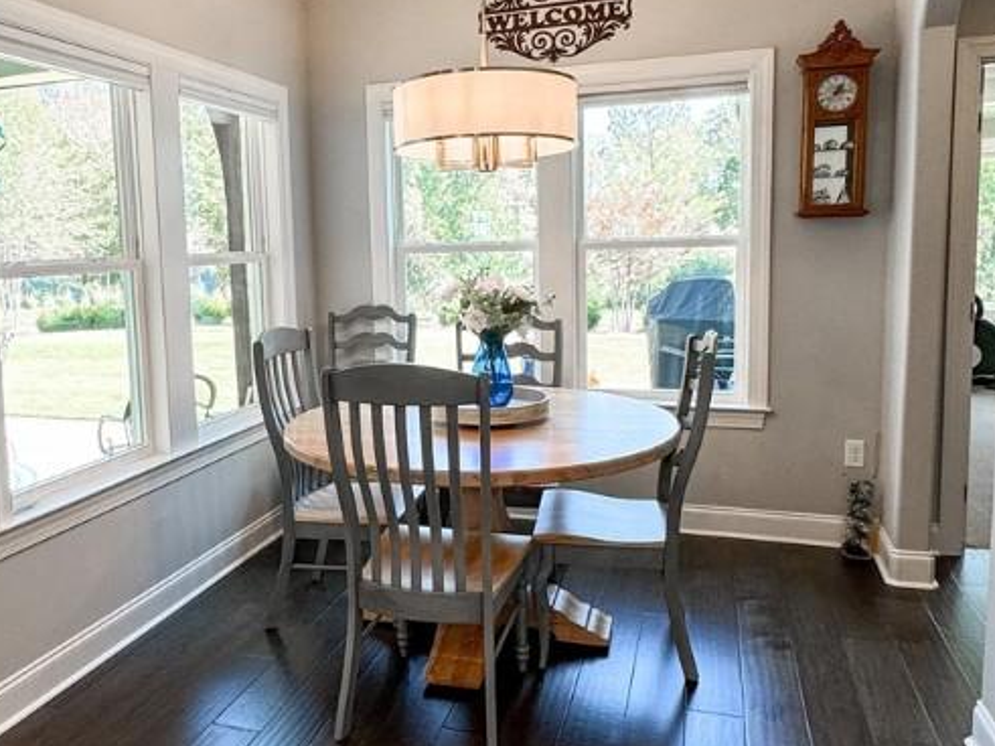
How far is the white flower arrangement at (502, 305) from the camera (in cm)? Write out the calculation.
Endpoints: (447, 294), (545, 322)
Actual size ≈ 34.0 cm
Size in the image = √((545 − 447)² + (322 − 294)²) = 102 px
Focal length ≈ 820 px
Depth = focal length × actual size ÷ size in the image = 820 × 34.0 ÷ 102 = 273.3 cm
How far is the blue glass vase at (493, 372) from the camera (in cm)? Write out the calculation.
Endpoints: (483, 330), (501, 408)
Actual size ≈ 27.9 cm
Size in the image = √((501 − 483)² + (408 − 330)²) = 80 px
Depth = focal length × actual size ÷ size in the image = 820 × 27.9 ÷ 80 = 286.0 cm
